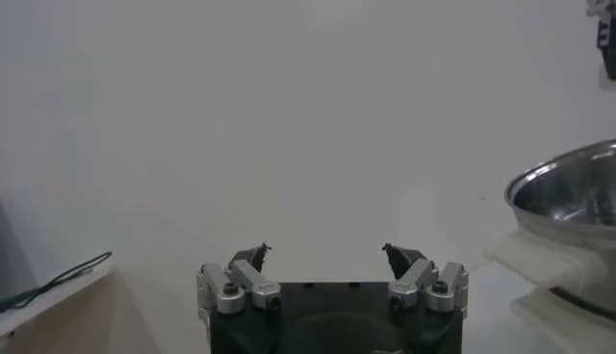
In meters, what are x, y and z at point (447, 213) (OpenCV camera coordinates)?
(0.269, 0.068, 0.618)

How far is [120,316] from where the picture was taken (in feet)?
2.15

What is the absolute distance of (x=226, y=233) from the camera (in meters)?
0.62

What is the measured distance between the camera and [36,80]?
0.59 m

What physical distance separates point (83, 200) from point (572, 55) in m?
0.97

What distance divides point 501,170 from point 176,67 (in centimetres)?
64.9

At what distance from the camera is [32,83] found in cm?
59.4

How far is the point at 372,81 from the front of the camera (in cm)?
58.9

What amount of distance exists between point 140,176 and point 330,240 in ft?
1.29

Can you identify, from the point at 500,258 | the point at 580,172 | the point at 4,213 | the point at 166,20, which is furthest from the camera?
the point at 4,213

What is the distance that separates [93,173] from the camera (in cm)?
61.3

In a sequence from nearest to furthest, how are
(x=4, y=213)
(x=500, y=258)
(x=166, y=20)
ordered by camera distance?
(x=500, y=258), (x=166, y=20), (x=4, y=213)

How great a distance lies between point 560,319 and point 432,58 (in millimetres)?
473

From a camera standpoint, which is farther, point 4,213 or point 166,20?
point 4,213

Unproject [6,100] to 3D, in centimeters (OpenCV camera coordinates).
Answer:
(-57.8, -14.8, 59.8)

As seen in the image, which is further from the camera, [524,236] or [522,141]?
[522,141]

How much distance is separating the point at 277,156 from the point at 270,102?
102mm

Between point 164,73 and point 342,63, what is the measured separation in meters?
0.33

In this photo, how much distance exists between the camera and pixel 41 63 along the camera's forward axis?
59.0cm

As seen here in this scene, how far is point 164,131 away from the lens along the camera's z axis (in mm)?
601

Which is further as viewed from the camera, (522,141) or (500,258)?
(522,141)

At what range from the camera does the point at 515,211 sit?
0.948 ft

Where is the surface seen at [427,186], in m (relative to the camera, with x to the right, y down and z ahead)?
(0.229, 0.015, 0.612)
